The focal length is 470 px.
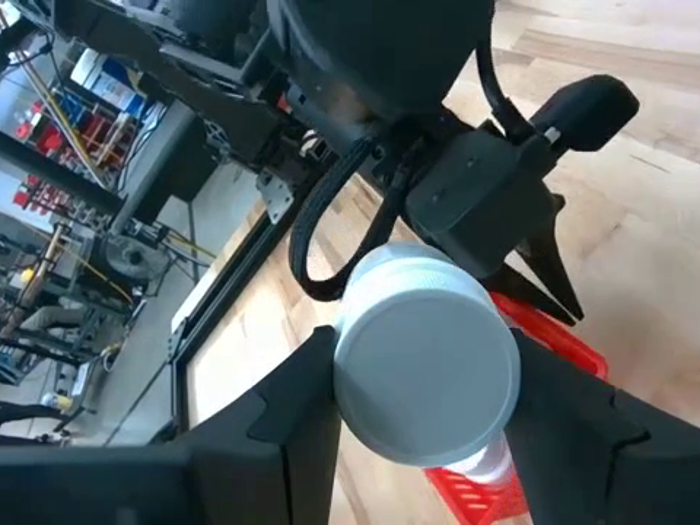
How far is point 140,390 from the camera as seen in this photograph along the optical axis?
340.4 cm

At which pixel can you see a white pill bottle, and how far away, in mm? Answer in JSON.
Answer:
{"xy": [423, 358], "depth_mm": 87}

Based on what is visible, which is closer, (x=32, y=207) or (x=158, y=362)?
(x=158, y=362)

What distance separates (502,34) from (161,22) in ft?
1.346

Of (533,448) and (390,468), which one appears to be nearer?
(533,448)

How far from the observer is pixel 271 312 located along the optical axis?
0.634 m

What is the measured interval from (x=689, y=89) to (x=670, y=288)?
14.9 centimetres

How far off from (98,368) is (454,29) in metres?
4.689

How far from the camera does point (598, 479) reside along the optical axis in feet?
0.204

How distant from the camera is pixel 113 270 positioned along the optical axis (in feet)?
13.424

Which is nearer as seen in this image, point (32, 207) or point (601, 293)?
point (601, 293)

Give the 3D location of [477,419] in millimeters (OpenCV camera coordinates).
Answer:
(24, 30, 87)

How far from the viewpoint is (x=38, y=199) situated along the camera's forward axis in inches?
163.01

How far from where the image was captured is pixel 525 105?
0.432 metres

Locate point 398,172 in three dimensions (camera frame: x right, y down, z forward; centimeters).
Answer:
(2.4, -4.3, 22.8)

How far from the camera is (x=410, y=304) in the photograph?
0.282ft

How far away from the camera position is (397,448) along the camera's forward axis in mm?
90

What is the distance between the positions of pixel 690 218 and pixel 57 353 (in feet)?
15.420
